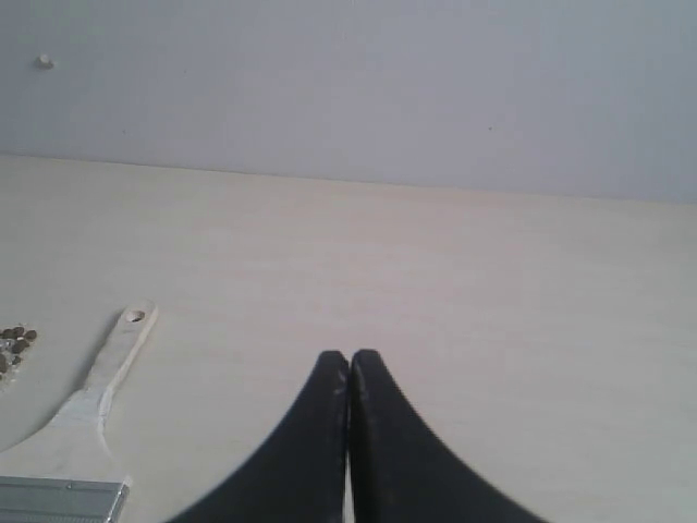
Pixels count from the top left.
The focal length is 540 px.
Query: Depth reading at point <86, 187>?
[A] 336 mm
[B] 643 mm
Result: B
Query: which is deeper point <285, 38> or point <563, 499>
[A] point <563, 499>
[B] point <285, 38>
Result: B
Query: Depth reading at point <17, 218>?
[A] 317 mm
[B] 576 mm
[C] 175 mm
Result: B
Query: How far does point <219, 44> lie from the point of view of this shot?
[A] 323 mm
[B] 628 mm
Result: B
